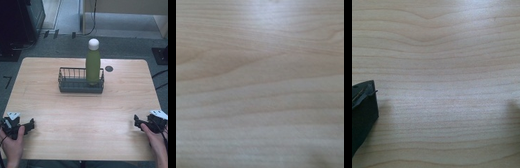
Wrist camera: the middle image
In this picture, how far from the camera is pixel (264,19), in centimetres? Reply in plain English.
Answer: Maybe 17.5 cm.
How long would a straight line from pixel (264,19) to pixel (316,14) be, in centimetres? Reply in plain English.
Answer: Just about 4.3 cm.
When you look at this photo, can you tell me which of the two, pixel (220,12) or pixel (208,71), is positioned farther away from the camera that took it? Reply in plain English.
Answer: Pixel (220,12), by depth.
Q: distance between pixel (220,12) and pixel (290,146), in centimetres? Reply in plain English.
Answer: Just about 12.3 cm.
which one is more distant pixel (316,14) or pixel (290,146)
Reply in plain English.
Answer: That would be pixel (316,14).
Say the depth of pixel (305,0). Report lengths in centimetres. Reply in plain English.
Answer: It's roughly 19.1 cm from the lens.
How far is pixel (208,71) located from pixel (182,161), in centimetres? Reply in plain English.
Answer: They're about 6.1 cm apart.
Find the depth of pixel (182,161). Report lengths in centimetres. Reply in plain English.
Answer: Looks like 10.9 cm.
